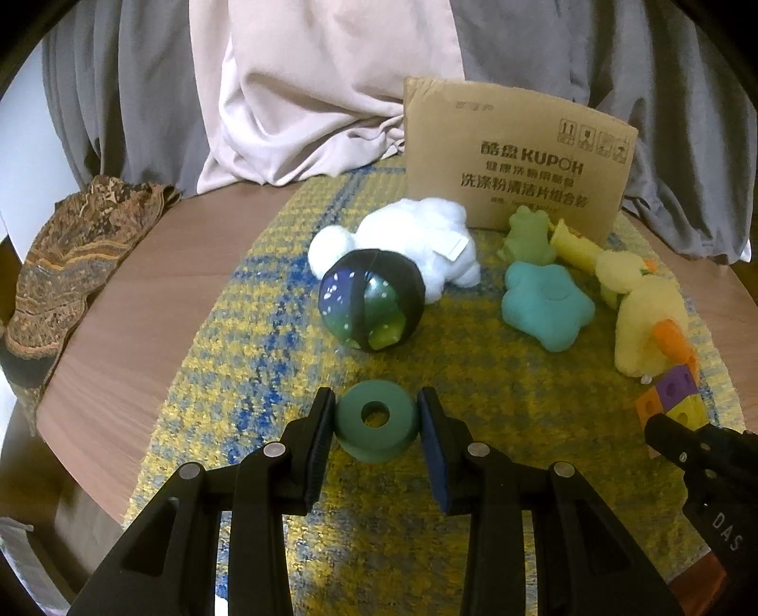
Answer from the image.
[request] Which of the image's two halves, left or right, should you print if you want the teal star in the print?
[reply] Right
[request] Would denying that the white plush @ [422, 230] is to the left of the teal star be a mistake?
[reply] Yes
